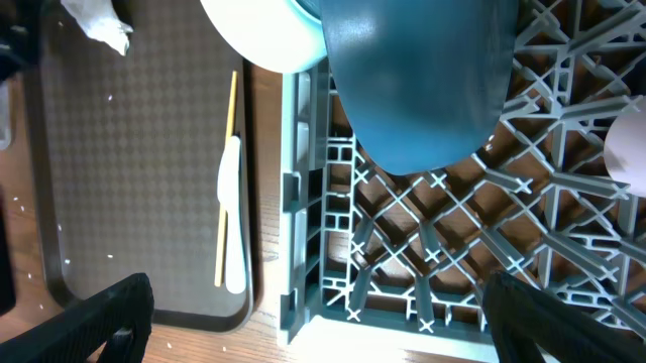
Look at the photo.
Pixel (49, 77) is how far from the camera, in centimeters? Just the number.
40.6
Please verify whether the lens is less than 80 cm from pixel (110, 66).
yes
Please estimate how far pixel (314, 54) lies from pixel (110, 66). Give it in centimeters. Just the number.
29.9
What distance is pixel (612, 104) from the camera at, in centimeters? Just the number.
22.5
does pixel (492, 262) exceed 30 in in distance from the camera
no
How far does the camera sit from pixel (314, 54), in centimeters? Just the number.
21.7
